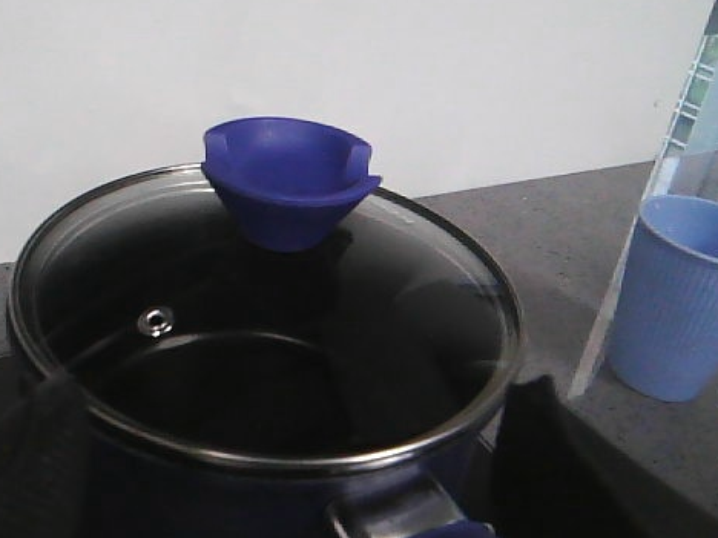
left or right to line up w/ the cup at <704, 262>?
right
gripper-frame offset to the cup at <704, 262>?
right: 21.2 cm, down: 8.7 cm, forward: 25.8 cm
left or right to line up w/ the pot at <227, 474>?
left
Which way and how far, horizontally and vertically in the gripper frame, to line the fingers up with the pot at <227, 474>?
left: 1.6 cm, down: 5.2 cm
